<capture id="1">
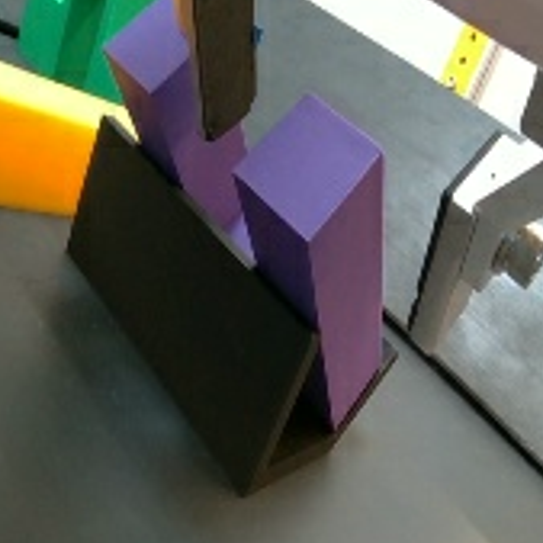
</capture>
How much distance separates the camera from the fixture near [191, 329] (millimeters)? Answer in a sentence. The distance between the lens and the fixture near [191, 329] is 177 millimetres.
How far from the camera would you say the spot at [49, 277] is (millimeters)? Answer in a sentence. The spot at [49, 277] is at a depth of 201 millimetres.
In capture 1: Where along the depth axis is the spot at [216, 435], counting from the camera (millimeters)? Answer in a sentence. Along the camera's viewing axis, the spot at [216, 435] is 170 millimetres out.
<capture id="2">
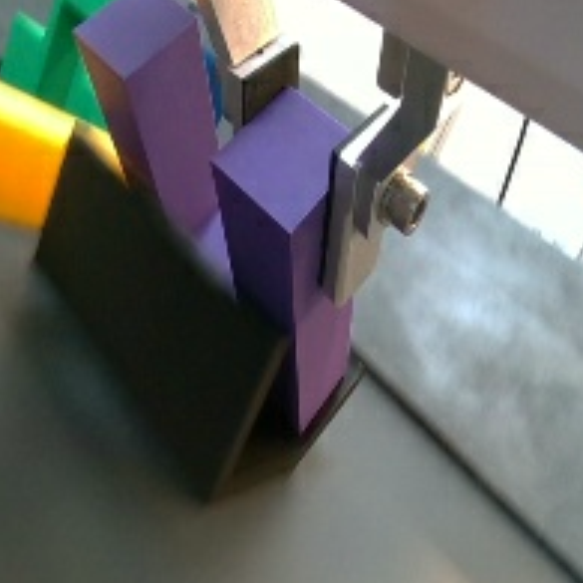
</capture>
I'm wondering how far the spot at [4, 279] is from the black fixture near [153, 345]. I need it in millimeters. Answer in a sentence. The black fixture near [153, 345] and the spot at [4, 279] are 67 millimetres apart.
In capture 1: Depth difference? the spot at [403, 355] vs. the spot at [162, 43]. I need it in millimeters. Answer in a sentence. Along the optical axis, the spot at [403, 355] is offset behind the spot at [162, 43] by 178 millimetres.
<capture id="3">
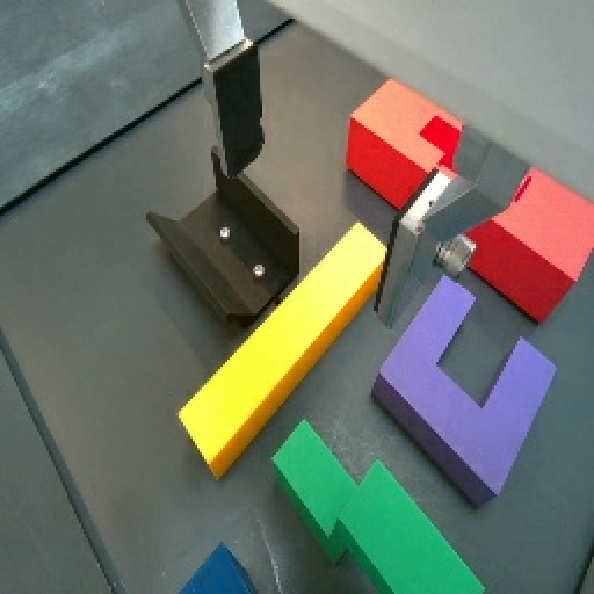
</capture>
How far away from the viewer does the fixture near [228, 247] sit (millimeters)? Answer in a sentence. The fixture near [228, 247] sits 360 millimetres from the camera.
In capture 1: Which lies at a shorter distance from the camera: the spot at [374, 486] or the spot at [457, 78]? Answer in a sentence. Between the spot at [374, 486] and the spot at [457, 78], the one more in the foreground is the spot at [374, 486].
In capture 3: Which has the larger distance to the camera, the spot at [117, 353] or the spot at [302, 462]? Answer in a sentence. As for the spot at [117, 353] and the spot at [302, 462], the farther away is the spot at [117, 353].
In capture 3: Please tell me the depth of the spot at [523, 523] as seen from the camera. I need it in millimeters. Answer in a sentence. In camera coordinates, the spot at [523, 523] has a depth of 259 millimetres.
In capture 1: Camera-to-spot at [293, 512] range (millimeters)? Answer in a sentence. The distance between the lens and the spot at [293, 512] is 170 millimetres.
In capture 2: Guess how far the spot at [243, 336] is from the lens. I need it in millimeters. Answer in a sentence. Measured from the camera, the spot at [243, 336] is 141 millimetres away.
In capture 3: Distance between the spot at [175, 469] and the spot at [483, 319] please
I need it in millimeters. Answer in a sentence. Taking depth into account, the spot at [175, 469] and the spot at [483, 319] are 285 millimetres apart.
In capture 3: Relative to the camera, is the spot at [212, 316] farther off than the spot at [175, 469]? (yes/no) Yes
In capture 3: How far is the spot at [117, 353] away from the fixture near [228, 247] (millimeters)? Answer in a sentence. The Euclidean distance from the spot at [117, 353] to the fixture near [228, 247] measures 125 millimetres.
